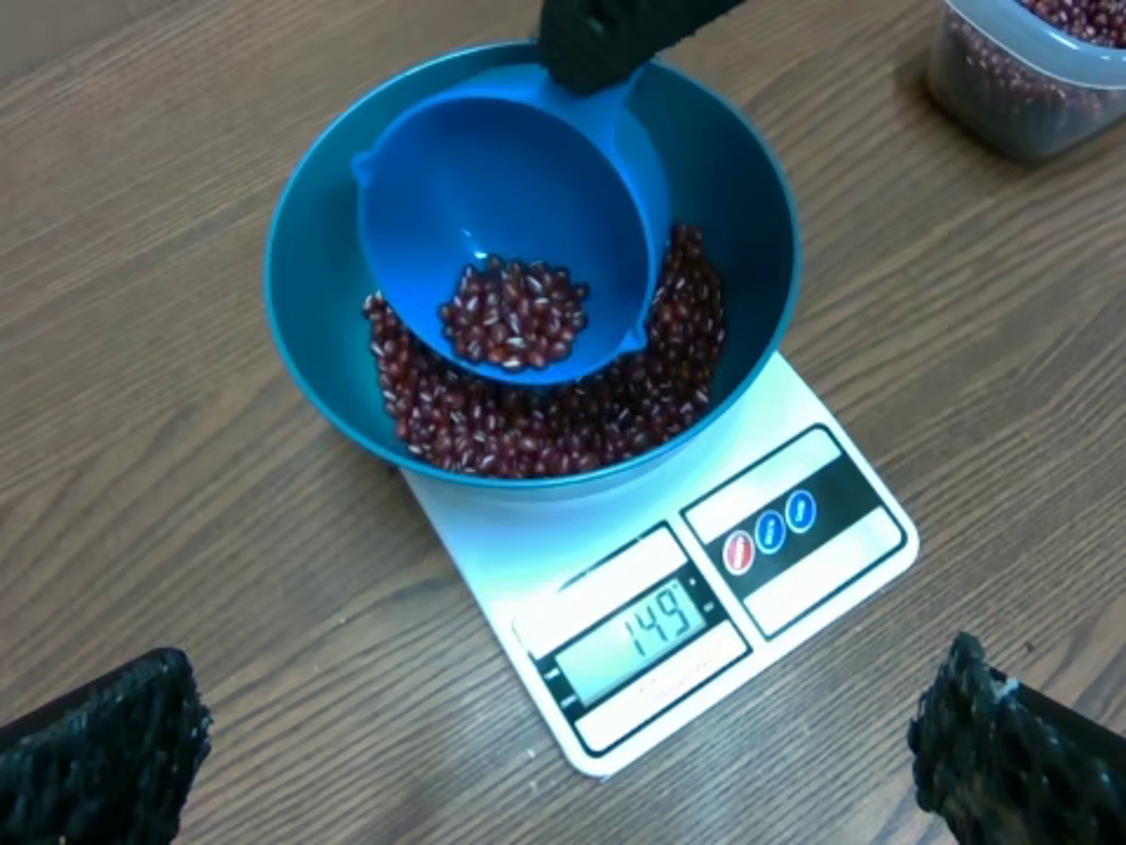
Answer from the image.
Jaw opening for the display at (658, 623)? (in centimeters)
2 cm.
From end to end, how long is the display at (658, 623)? (in centimeters)
5 cm.
What distance separates the blue scoop at (512, 172) from the display at (658, 623)? (in centimeters)
16 cm.
